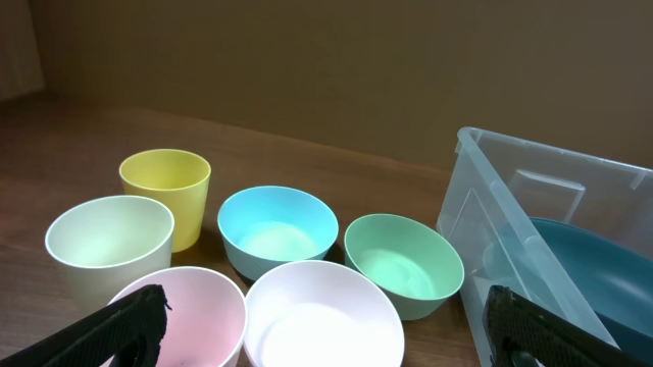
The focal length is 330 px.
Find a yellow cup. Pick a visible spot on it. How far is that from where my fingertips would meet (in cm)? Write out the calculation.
Where the fingertips would meet: at (324, 301), depth ≈ 9.5 cm
Yellow cup: at (164, 173), depth ≈ 33.4 cm
Forward = object depth - fingertip depth = 33.4 - 9.5 = 23.9 cm
Right of the fingertips ≈ -16.4 cm
Down from the fingertips ≈ -4.4 cm
Distance = √(forward² + right² + down²) = √(23.9² + (-16.4)² + (-4.4)²) = 29.3 cm
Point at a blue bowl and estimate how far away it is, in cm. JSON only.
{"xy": [278, 223], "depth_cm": 38.8}
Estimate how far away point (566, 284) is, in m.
0.188
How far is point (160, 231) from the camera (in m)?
0.259
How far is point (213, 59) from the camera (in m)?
0.568
